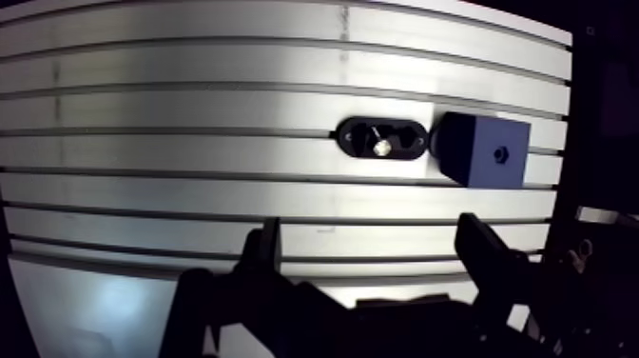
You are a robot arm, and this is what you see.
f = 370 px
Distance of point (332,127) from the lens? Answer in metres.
0.394 metres.
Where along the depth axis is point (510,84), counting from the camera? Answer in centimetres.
I'd estimate 39.4 centimetres.
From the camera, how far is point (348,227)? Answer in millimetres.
425 millimetres or so.
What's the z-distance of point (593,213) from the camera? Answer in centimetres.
It's 154.2 centimetres away.
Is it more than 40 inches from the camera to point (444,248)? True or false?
false
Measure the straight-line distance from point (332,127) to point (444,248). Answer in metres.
approx 0.213 metres
